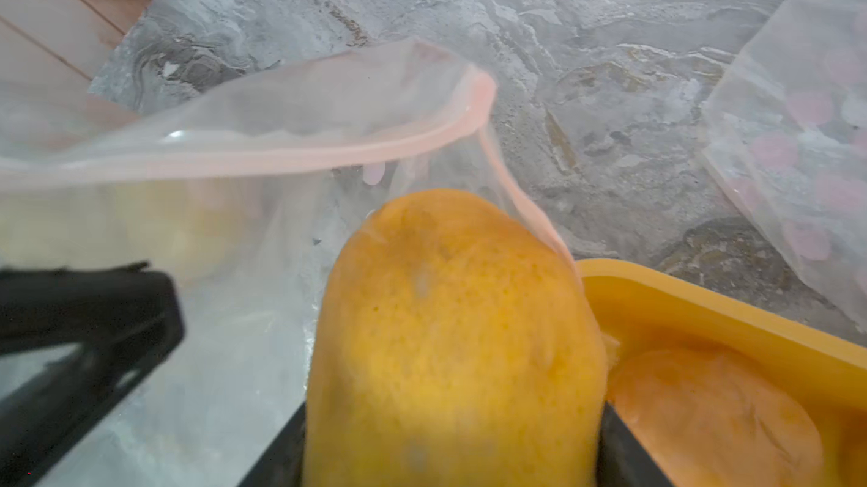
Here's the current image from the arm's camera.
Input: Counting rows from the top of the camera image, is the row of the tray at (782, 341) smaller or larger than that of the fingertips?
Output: smaller
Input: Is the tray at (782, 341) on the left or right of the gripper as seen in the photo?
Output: right
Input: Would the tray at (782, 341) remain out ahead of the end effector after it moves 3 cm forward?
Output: yes
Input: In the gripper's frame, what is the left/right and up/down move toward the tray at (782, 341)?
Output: 13.3 cm to the right, 3.9 cm down
